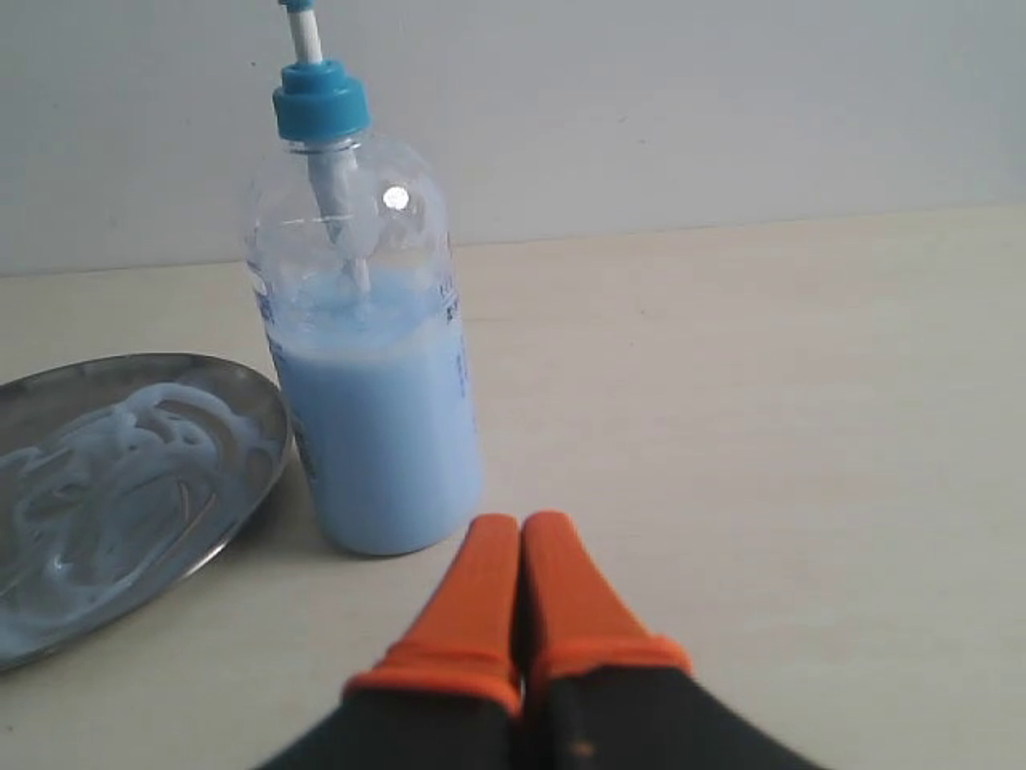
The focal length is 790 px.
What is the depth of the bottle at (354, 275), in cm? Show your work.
Real span: about 8.3 cm
Endpoints: (254, 290), (452, 261)
Span in the image = sqrt((452 - 254)^2 + (290 - 261)^2) = 200 px
Depth = focal length * real span / span in the image = 790 * 8.3 / 200 = 32.8 cm
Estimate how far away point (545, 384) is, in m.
0.493
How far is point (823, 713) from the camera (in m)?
0.295
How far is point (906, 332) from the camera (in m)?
0.508
